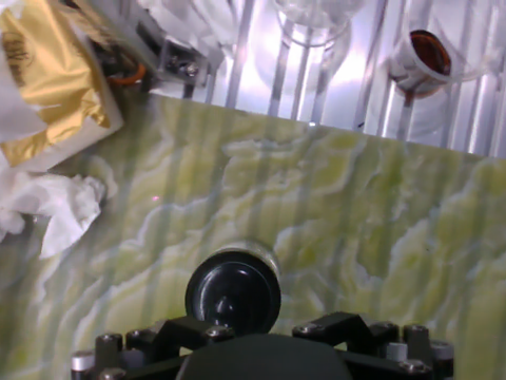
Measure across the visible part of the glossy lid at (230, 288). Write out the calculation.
Real size ~ 6.0 cm
Edge pixels: (194, 274), (279, 308)
Size in the image = sqrt((279 - 194)**2 + (308 - 274)**2) = 92 px
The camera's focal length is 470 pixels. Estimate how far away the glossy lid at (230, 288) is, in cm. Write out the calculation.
Depth = focal length * real size / size in the image = 470 * 6.0 / 92 = 30.7 cm
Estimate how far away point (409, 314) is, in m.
0.424
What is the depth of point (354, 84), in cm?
42.9
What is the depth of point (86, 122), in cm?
36.8
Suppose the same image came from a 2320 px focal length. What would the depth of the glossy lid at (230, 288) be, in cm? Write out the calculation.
Depth = focal length * real size / size in the image = 2320 * 6.0 / 92 = 151.3 cm
